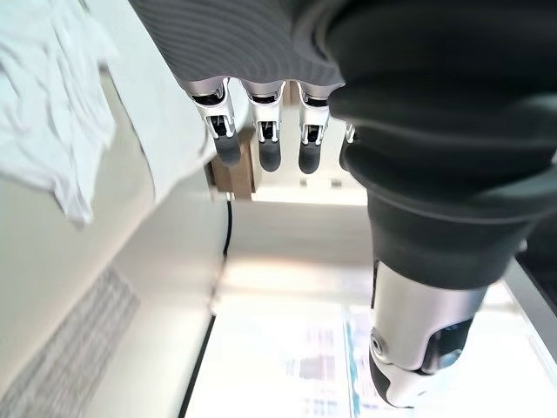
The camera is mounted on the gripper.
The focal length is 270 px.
Q: I'm wondering how far pixel [83, 353] is from pixel [62, 353]. I need it in millimeters. Answer in JSON.
A: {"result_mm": 113}
Q: i need the depth for pixel [138, 90]
I need it in millimeters. Answer in JSON.
A: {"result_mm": 537}
Q: Find the depth of pixel [108, 219]. I need it in millimeters. Answer in JSON.
A: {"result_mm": 496}
Q: Which one is more distant from the lens: pixel [479, 131] or pixel [83, 353]? Answer in JSON.
A: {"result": "pixel [83, 353]"}
Q: How far from pixel [19, 393] is pixel [56, 264]? I need it in millimeters. Answer in JSON.
A: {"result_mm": 749}
